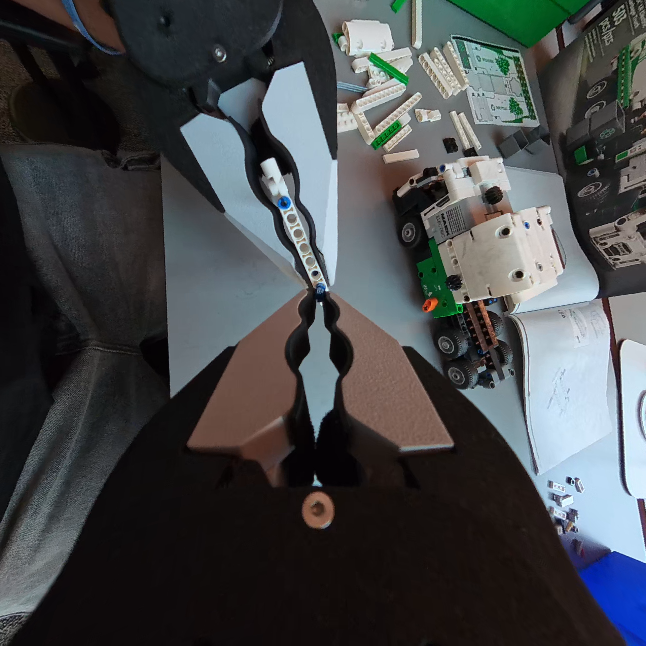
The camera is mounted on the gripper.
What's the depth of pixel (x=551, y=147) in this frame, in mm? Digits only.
405
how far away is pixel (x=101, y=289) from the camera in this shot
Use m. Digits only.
0.311
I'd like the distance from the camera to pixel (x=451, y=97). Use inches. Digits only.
13.1
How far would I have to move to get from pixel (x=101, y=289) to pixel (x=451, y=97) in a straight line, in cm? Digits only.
47.6
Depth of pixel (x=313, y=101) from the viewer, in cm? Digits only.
12.5
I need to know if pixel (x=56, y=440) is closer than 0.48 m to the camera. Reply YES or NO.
YES
